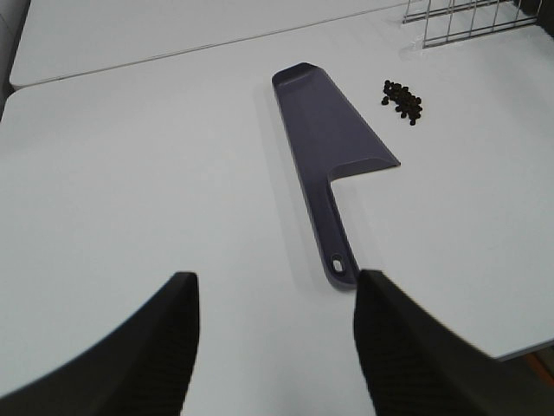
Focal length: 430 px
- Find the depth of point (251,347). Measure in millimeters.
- About 372mm.
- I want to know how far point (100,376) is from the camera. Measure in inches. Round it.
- Looks like 3in.
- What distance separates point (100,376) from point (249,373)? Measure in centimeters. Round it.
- Roughly 31cm in a straight line.
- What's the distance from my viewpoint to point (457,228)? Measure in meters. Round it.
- 0.43m or so.
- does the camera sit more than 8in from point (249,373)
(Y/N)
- Y
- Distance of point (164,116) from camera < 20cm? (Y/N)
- N
